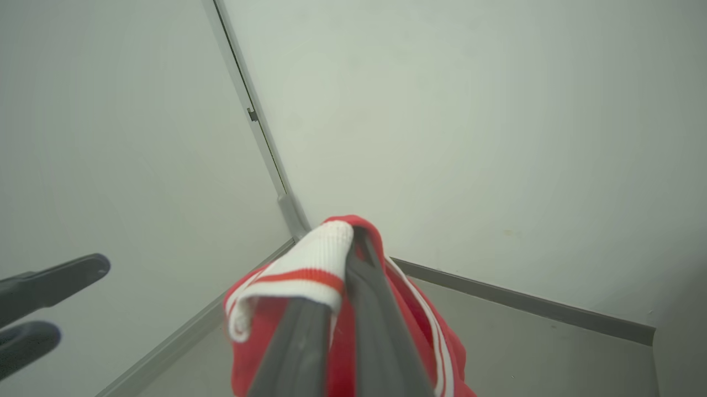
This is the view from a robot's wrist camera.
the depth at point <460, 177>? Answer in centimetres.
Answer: 52.2
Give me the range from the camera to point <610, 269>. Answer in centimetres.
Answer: 45.4
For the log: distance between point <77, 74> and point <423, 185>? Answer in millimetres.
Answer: 695
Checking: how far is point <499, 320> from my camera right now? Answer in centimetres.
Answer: 59.2
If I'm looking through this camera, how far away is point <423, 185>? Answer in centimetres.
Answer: 58.2
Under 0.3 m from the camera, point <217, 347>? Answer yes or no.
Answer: no
